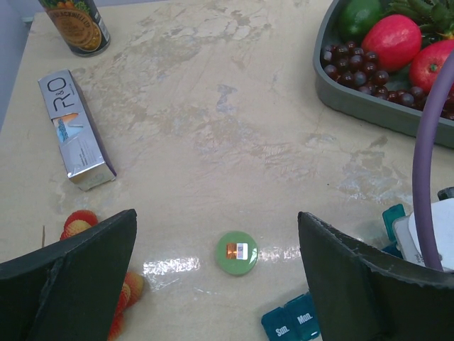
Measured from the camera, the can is 42.1cm away.
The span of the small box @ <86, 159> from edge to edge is 4.8cm.
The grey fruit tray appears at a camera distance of 36.6cm.
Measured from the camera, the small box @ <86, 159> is 34.6cm away.
